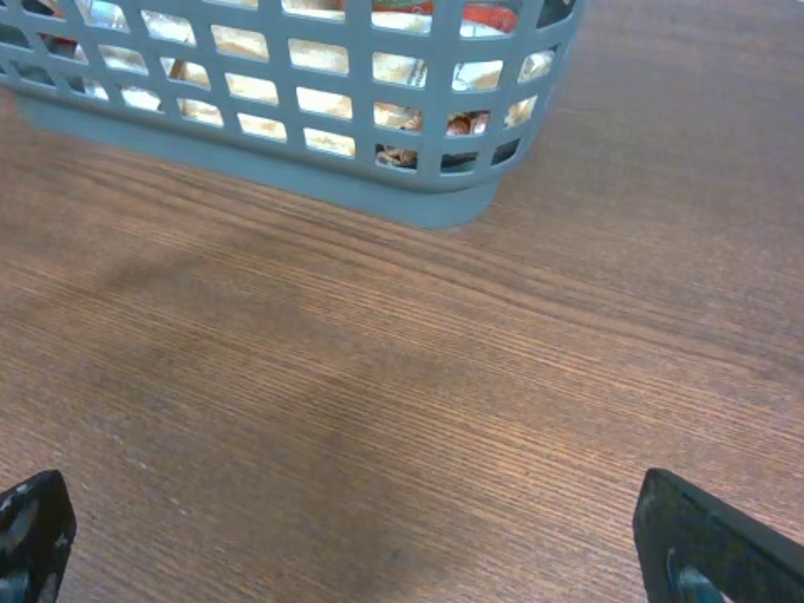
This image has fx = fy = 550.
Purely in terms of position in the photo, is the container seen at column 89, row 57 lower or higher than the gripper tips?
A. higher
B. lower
A. higher
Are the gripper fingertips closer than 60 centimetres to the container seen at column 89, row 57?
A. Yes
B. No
A. Yes
